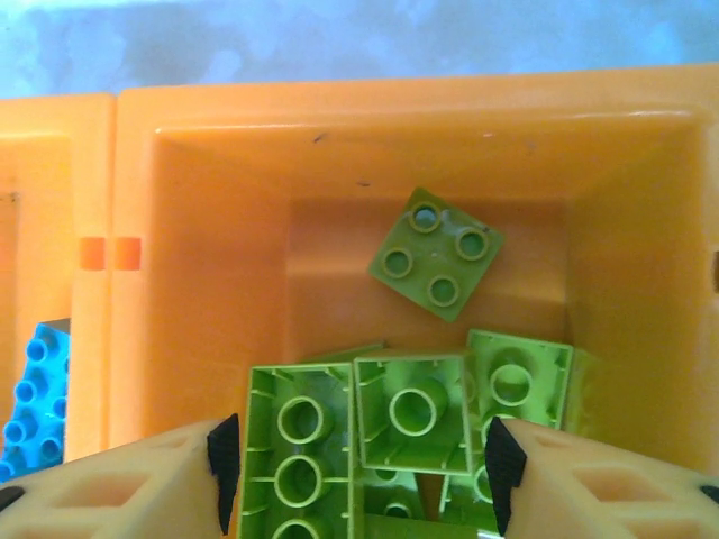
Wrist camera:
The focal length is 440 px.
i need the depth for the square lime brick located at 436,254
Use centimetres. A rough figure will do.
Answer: around 13 centimetres
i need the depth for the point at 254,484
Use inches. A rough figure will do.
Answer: around 5 inches
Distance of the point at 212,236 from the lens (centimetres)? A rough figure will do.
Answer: around 11 centimetres
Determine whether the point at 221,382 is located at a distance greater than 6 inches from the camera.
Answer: no
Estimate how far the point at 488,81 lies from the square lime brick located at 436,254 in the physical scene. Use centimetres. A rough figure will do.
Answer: around 6 centimetres
